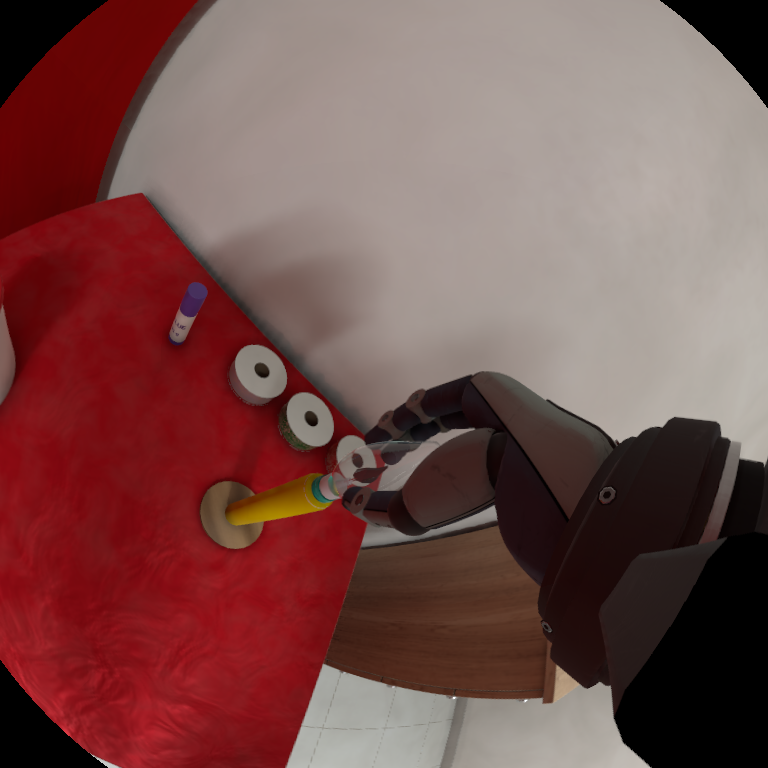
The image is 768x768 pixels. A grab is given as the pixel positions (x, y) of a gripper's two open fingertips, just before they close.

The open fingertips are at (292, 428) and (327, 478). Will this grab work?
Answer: No

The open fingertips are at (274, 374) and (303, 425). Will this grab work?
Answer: No

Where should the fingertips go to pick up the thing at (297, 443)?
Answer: [[287, 398], [319, 448]]

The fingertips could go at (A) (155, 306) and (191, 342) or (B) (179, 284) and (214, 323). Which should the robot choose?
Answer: B

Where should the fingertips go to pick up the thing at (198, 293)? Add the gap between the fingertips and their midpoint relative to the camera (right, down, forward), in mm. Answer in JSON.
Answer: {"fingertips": [[173, 299], [205, 314]], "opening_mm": 46, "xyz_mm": [-230, -91, 274]}

